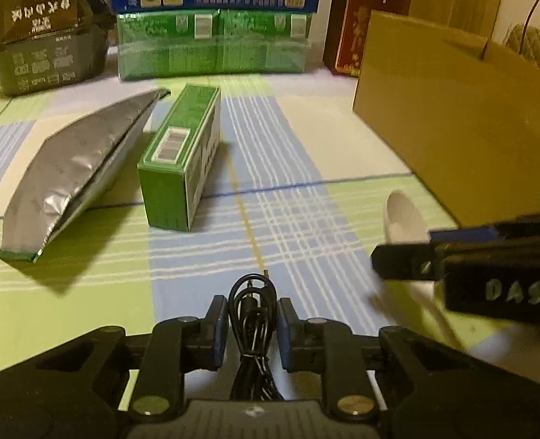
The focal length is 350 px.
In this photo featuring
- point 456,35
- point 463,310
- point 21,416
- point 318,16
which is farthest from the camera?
point 318,16

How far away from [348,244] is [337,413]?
0.191 meters

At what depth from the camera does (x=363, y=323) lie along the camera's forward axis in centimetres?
19.5

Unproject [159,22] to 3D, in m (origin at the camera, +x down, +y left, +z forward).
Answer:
(-0.248, 0.136, 0.376)

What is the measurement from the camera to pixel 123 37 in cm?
37.2

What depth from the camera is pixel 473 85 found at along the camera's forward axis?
22.2 centimetres

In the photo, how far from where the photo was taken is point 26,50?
0.331 m

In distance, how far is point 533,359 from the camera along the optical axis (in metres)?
0.176

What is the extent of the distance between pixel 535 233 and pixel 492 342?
0.087 m

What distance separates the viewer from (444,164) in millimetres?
276

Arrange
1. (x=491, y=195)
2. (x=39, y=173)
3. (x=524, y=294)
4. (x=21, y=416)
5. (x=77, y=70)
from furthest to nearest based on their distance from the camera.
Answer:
(x=77, y=70) > (x=491, y=195) > (x=39, y=173) > (x=524, y=294) > (x=21, y=416)

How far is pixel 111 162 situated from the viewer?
219 millimetres

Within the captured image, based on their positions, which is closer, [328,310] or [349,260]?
[328,310]

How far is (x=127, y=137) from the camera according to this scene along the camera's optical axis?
23.7 cm

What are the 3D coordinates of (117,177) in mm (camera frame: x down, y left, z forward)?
(-35, 126, 270)

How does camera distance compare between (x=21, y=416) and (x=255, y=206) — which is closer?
(x=21, y=416)

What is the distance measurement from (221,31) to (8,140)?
0.294m

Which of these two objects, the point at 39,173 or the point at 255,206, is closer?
the point at 39,173

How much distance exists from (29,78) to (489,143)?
0.525 metres

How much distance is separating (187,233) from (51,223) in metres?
0.093

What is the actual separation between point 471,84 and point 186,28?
13.34 inches

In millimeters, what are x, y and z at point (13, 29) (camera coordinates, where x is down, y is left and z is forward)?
(-239, 317, 301)

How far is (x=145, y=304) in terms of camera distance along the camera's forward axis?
190mm
